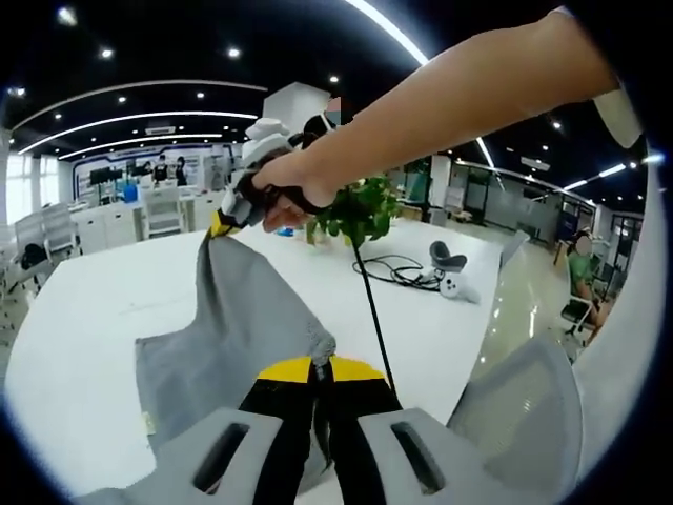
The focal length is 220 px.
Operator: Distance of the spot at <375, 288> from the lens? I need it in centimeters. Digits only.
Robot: 60.2
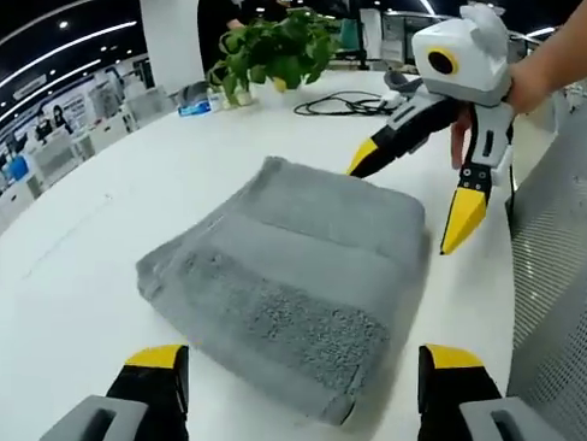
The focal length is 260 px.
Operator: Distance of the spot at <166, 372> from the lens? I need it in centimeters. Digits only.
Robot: 7.5
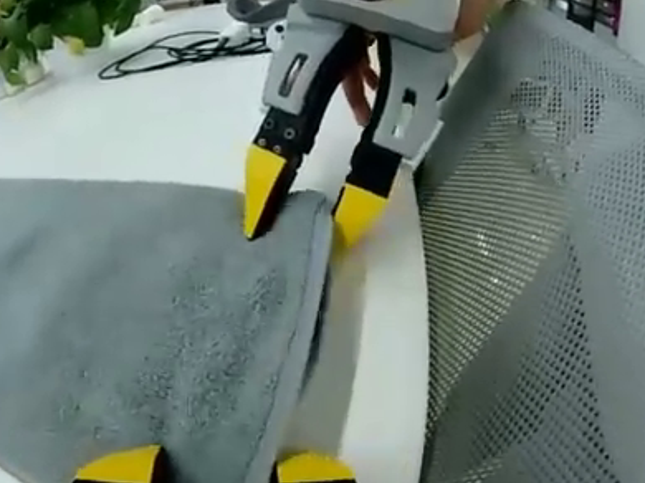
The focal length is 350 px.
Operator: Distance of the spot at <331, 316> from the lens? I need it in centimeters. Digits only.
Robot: 16.5
